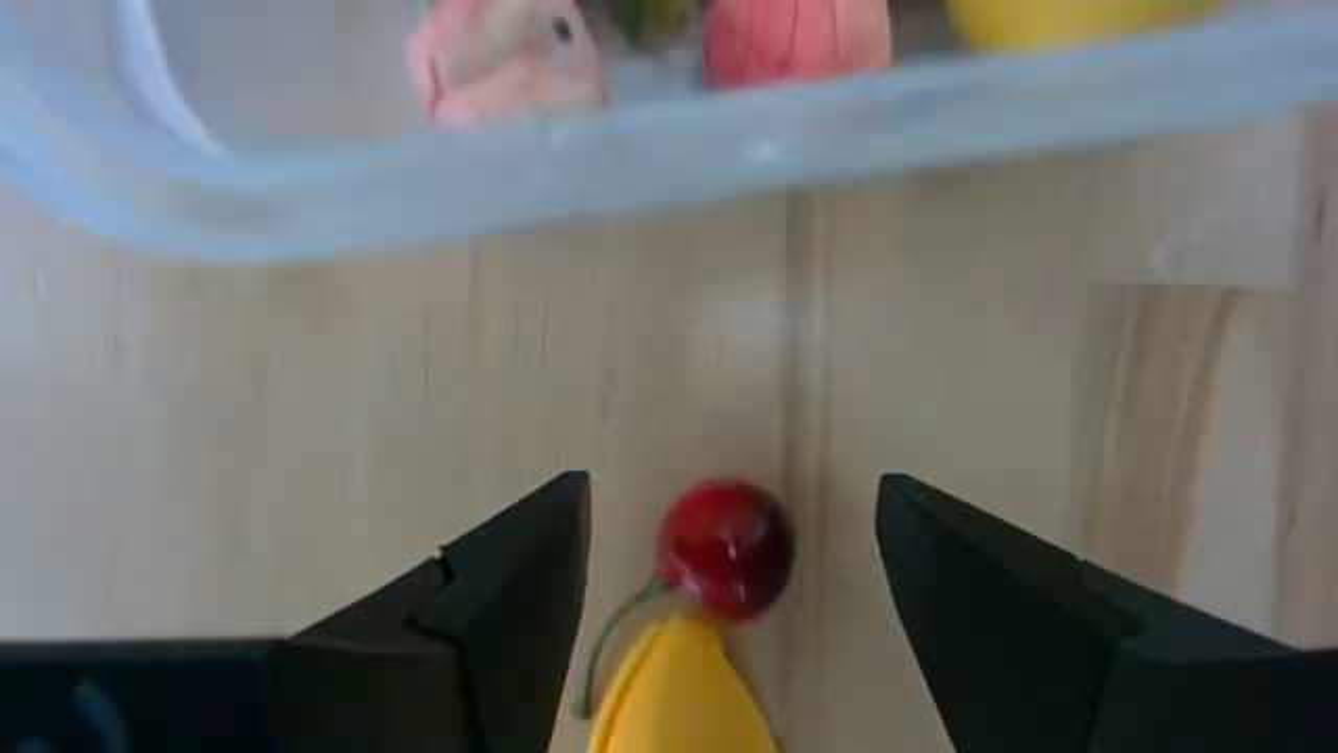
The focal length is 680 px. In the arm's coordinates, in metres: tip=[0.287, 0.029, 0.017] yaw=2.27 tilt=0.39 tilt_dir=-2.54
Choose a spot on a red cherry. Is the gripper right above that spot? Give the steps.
Red cherry: pixel (724, 549)
Going straight down, the gripper lands at: (729, 492)
Offset right in the image ≈ -0.001 m
Offset up in the image ≈ -0.009 m
Image right, in the arm's axes = (cos(yaw), sin(yaw)) = (cos(2.27), sin(2.27)) = (-0.644, 0.765)
Image up, in the arm's axes = (-sin(yaw), cos(yaw)) = (-0.765, -0.644)
Move = offset right × image right + offset up × image up = -0.001 × (-0.644, 0.765) + (-0.009) × (-0.765, -0.644) = (0.008, 0.005) m
Goal = tip + move = (0.287, 0.029) + (0.008, 0.005) = (0.295, 0.034) m
Distance to move = √(0.008² + 0.005²) = 0.009 m
Lined up (within 0.02 m)? 0.009 < 0.02, so yes
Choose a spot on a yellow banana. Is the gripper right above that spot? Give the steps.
Yellow banana: pixel (674, 701)
Going straight down, the gripper lands at: (729, 492)
Offset right in the image ≈ -0.010 m
Offset up in the image ≈ -0.037 m
Image right, in the arm's axes = (cos(yaw), sin(yaw)) = (cos(2.27), sin(2.27)) = (-0.644, 0.765)
Image up, in the arm's axes = (-sin(yaw), cos(yaw)) = (-0.765, -0.644)
Move = offset right × image right + offset up × image up = -0.010 × (-0.644, 0.765) + (-0.037) × (-0.765, -0.644) = (0.035, 0.016) m
Goal = tip + move = (0.287, 0.029) + (0.035, 0.016) = (0.322, 0.045) m
Distance to move = √(0.035² + 0.016²) = 0.038 m
Lined up (within 0.02 m)? 0.038 ≥ 0.02, so no
